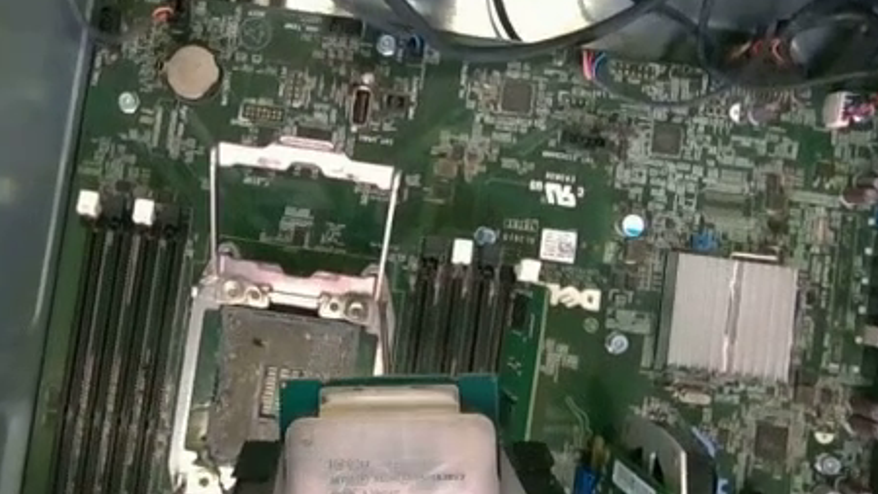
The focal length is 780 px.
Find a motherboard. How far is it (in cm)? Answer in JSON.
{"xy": [311, 196], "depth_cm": 29.3}
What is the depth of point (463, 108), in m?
0.295
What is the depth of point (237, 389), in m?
0.285
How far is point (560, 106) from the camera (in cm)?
29.4
